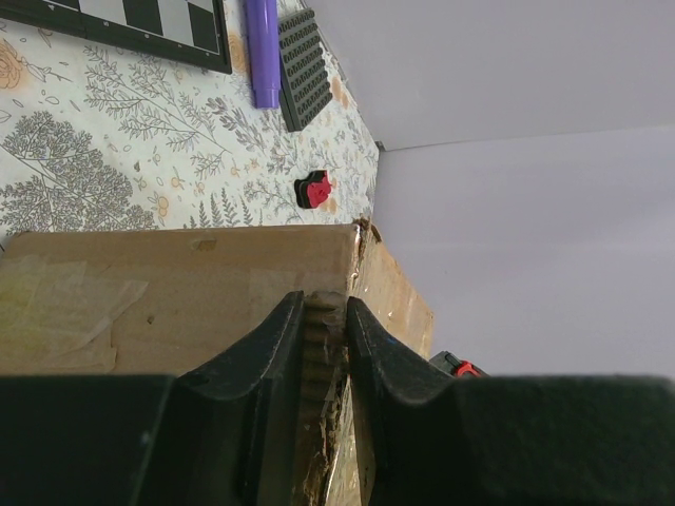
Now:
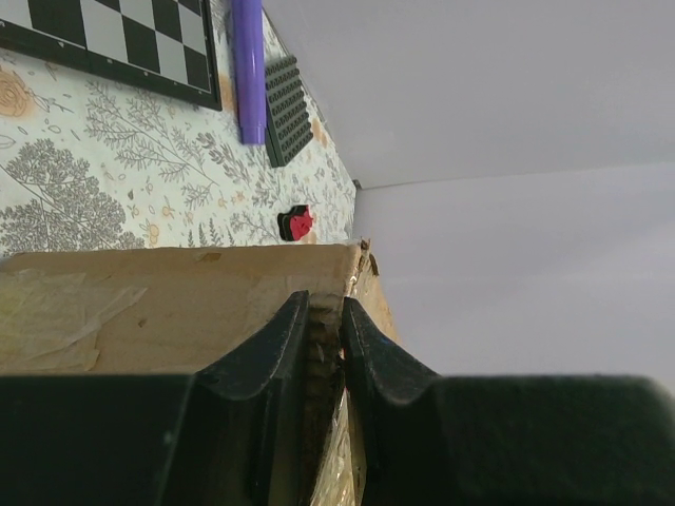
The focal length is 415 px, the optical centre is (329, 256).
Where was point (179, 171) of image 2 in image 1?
[188, 139]
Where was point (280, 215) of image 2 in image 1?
[296, 182]
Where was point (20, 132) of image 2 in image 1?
[15, 105]
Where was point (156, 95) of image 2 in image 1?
[161, 59]
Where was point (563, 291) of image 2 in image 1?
[595, 261]
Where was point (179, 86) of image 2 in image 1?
[185, 49]
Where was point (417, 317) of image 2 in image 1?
[439, 285]
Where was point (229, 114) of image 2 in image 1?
[241, 76]
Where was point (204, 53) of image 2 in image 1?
[210, 10]
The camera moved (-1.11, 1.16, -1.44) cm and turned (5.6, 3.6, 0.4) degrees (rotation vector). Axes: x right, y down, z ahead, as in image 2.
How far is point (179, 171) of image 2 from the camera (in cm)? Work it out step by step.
Match in image 1: (188, 139)
Lens distortion: small
Without the rotation = (188, 139) rotated by (-5.6, -3.6, -0.4) degrees = (161, 181)
Disparity in x = 161 - 179 = -18 px
Pixels from centre = 161 - 329 = -168 px
Depth = (focal length * move right - pixels from centre * move ahead) / disparity = (415 * (-1.11) - (-168) * (-1.44)) / (-18) = (-460.65 - 241.92) / (-18) = -702.57 / (-18) = 39.0 cm
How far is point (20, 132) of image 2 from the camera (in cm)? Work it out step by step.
Match in image 1: (15, 105)
Lens distortion: small
Without the rotation = (15, 105) rotated by (-5.6, -3.6, -0.4) degrees = (-18, 145)
Disparity in x = -18 - 20 = -38 px
Pixels from centre = -18 - 329 = -347 px
Depth = (focal length * move right - pixels from centre * move ahead) / disparity = (415 * (-1.11) - (-347) * (-1.44)) / (-38) = (-460.65 - 499.68) / (-38) = -960.33 / (-38) = 25.3 cm
